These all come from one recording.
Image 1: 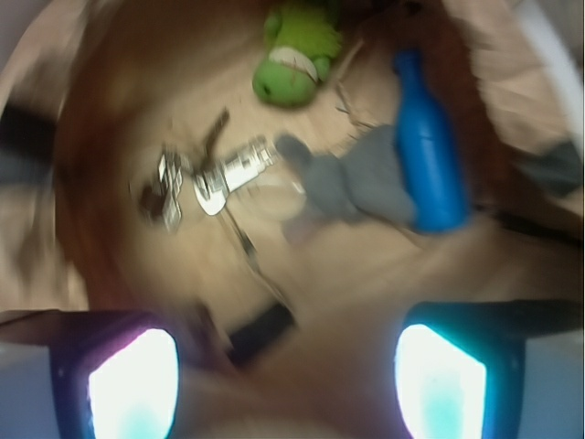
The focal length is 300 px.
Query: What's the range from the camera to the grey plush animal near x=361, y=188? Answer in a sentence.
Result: Judging by eye, the grey plush animal near x=361, y=188 is 16.8 centimeters from the camera.
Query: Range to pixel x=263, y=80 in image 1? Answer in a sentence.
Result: Relative to the camera, pixel x=263, y=80 in image 1 sits at a depth of 17.7 centimeters.
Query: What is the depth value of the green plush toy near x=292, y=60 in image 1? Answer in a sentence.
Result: Along the camera's viewing axis, the green plush toy near x=292, y=60 in image 1 is 17.0 centimeters out.
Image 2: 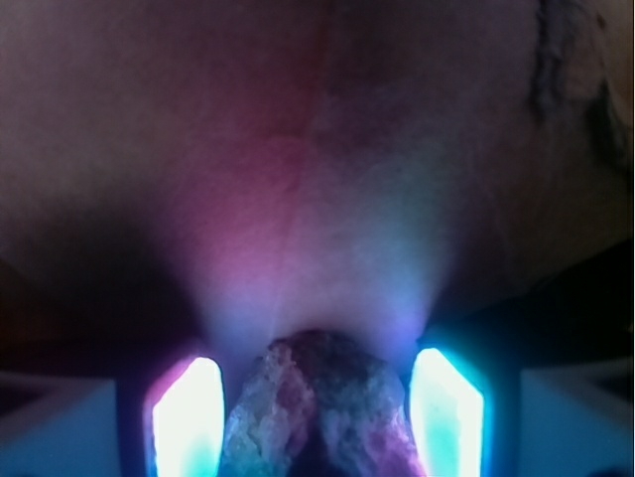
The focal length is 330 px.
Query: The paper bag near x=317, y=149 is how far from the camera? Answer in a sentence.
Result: Relative to the camera, the paper bag near x=317, y=149 sits at a depth of 4.8 centimeters.
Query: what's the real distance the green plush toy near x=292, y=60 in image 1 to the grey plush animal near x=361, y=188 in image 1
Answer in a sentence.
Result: The distance separating the green plush toy near x=292, y=60 in image 1 and the grey plush animal near x=361, y=188 in image 1 is roughly 8.3 centimeters.
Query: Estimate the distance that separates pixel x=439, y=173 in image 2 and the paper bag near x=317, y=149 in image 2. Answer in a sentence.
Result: Taking depth into account, pixel x=439, y=173 in image 2 and the paper bag near x=317, y=149 in image 2 are 2.0 centimeters apart.
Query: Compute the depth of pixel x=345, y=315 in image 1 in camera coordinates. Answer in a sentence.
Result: Looking through the camera, pixel x=345, y=315 in image 1 is about 20.8 centimeters away.
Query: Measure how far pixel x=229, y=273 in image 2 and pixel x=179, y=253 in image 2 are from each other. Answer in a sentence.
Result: Taking depth into account, pixel x=229, y=273 in image 2 and pixel x=179, y=253 in image 2 are 1.0 centimeters apart.
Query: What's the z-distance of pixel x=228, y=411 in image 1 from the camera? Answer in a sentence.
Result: The photo places pixel x=228, y=411 in image 1 at a depth of 21.8 centimeters.
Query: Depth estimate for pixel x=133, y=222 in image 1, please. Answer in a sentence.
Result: Seen from the camera, pixel x=133, y=222 in image 1 lies at a depth of 20.9 centimeters.
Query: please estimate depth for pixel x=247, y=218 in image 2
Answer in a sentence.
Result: From the lens, pixel x=247, y=218 in image 2 is about 5.4 centimeters away.
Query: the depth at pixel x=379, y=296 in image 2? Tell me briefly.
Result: Pixel x=379, y=296 in image 2 sits 6.4 centimeters from the camera.
